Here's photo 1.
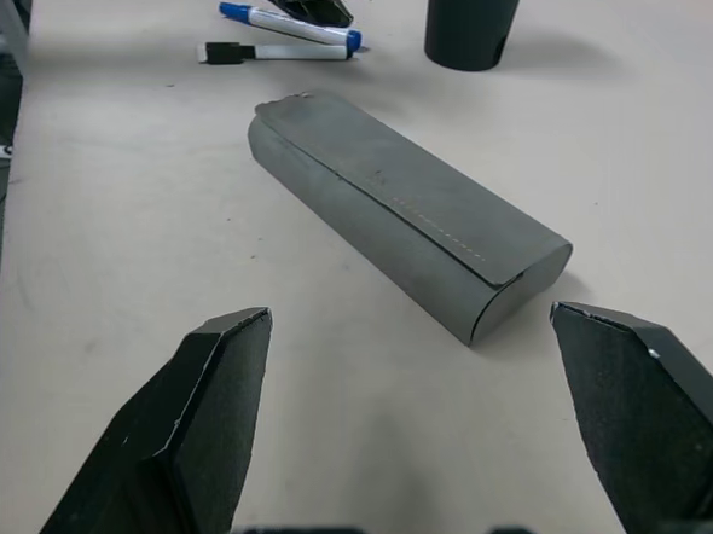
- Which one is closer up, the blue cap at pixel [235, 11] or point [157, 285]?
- Point [157, 285].
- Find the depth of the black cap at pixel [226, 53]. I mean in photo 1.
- 31.3 centimeters.
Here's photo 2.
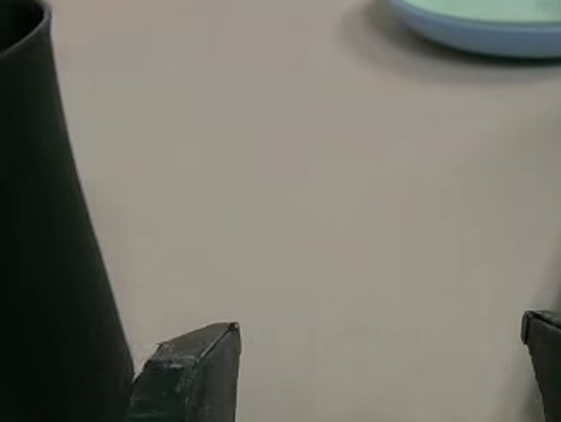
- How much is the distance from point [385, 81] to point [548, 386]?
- 28.9 centimeters.
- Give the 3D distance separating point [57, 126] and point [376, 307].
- 11.3 centimeters.
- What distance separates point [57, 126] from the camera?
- 16.4 centimeters.
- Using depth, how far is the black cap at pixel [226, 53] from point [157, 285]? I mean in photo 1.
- 19.6 centimeters.
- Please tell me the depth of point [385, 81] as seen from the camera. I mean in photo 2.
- 36.5 centimeters.
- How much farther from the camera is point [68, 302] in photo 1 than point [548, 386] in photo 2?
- 8.3 centimeters.
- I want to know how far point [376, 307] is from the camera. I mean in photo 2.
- 21.9 centimeters.
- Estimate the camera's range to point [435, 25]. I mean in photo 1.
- 31.6 centimeters.
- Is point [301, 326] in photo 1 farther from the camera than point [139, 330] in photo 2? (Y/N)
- N.
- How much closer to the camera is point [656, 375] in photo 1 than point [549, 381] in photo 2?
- 2.3 centimeters.
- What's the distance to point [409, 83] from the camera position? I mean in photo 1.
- 31.1 centimeters.
